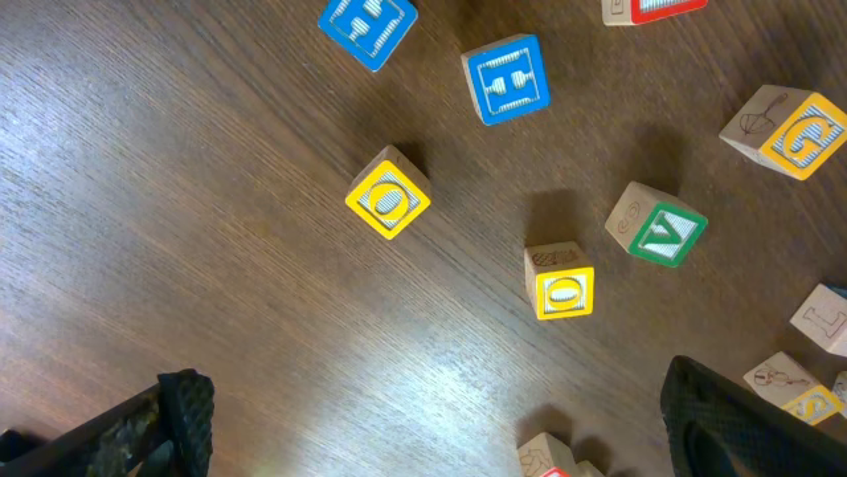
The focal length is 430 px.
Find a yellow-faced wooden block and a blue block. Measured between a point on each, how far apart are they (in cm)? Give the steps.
Yellow-faced wooden block: pixel (557, 264), depth ≈ 22.9 cm
Blue block: pixel (504, 66), depth ≈ 18.0 cm
Offset across the image ≈ 9.3 cm
Depth offset = 22.9 - 18.0 = 4.9 cm
Distance = √(offset across the image² + depth offset²) = √(9.3² + 4.9²) = 10.5 cm
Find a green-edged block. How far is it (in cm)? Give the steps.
Pixel: (675, 225)
Opposite edges: (651, 260), (685, 210)
Size in pixels = √((685 - 651)² + (260 - 210)²) = 60 px
Physical size ≈ 2.9 cm
Distance from the camera = focal length · physical size / size in pixels = 430 · 2.9 / 60 = 20.8 cm
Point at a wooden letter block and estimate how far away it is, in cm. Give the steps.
Pixel: (389, 190)
Opposite edges: (365, 169), (414, 218)
Size in pixels = √((414 - 365)² + (218 - 169)²) = 69 px
Physical size ≈ 3.3 cm
Distance from the camera = focal length · physical size / size in pixels = 430 · 3.3 / 69 = 20.6 cm
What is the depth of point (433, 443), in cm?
32.3
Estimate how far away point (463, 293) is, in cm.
26.5
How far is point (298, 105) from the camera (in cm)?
21.6
